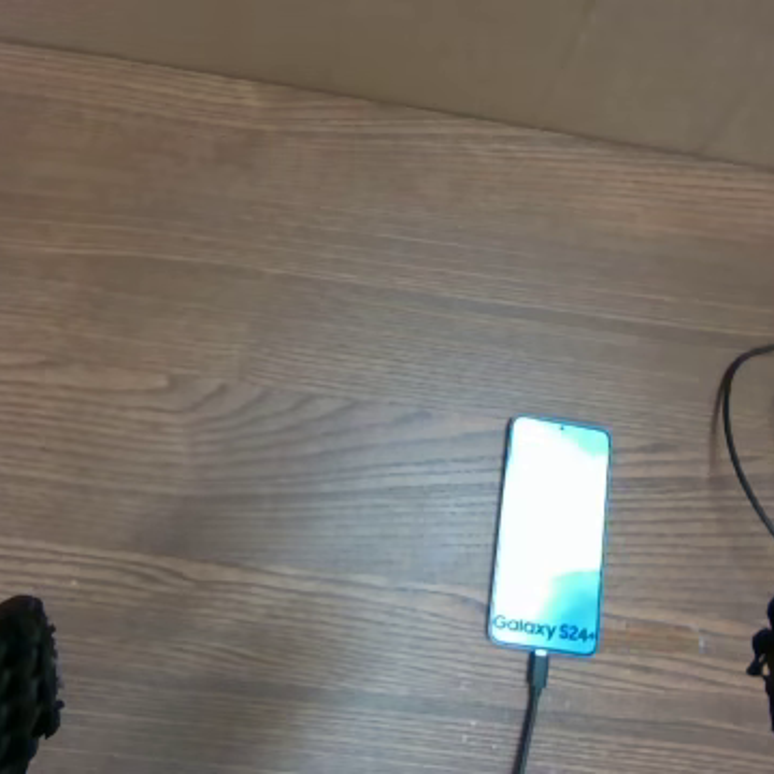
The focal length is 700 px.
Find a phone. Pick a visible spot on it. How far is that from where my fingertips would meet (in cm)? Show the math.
Where the fingertips would meet: at (383, 636), depth ≈ 9.5 cm
Phone: at (553, 504), depth ≈ 49.2 cm
Forward = object depth - fingertip depth = 49.2 - 9.5 = 39.7 cm
Right of the fingertips ≈ 11.5 cm
Down from the fingertips ≈ 4.7 cm
Distance = sqrt(forward^2 + right^2 + down^2) = sqrt(39.7^2 + 11.5^2 + 4.7^2) = 41.6 cm
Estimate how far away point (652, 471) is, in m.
0.515
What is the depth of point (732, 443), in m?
0.526
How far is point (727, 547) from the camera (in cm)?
50.6
